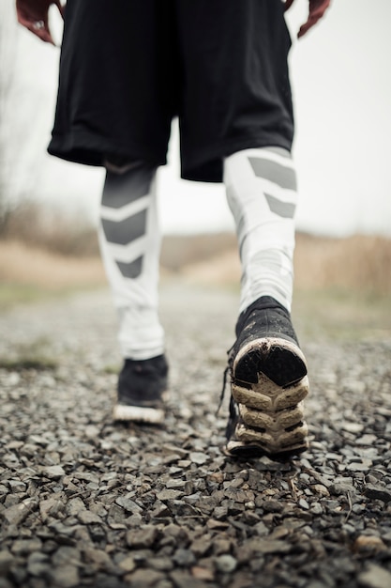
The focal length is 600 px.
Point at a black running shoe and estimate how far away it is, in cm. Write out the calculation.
Position in the image: (267, 384)
Edges: (265, 296), (267, 454)
Size in pixels = sqrt((267 - 265)**2 + (454 - 296)**2) = 158 px
True size ~ 20.5 cm
Distance from the camera = focal length * true size / size in pixels = 600 * 20.5 / 158 = 77.8 cm
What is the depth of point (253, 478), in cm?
82.1
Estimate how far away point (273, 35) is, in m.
0.883
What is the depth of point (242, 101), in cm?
85.4
